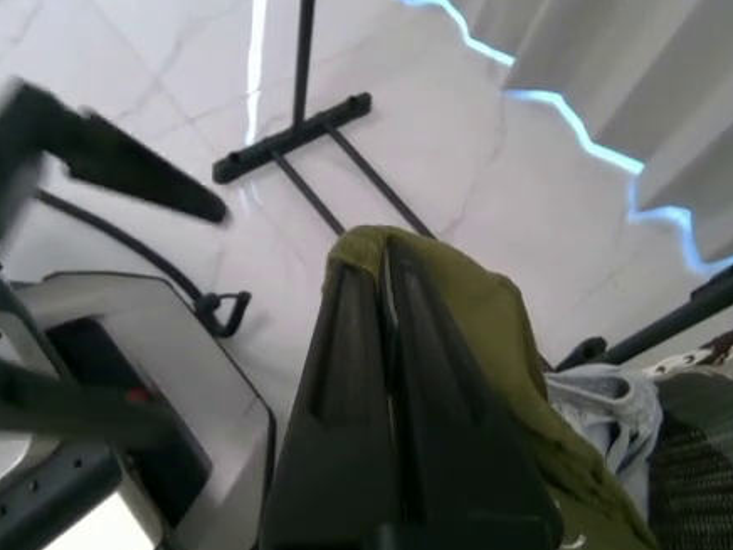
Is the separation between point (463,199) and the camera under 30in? no
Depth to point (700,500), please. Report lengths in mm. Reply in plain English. The z-distance from the camera to point (700,500) is 873mm.
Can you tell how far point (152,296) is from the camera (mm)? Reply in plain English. The z-distance from the camera to point (152,296) is 699mm.
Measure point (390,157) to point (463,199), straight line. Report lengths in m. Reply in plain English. The actual distance between point (390,157) and point (463,199) is close to 0.183m.
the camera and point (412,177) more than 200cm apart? no
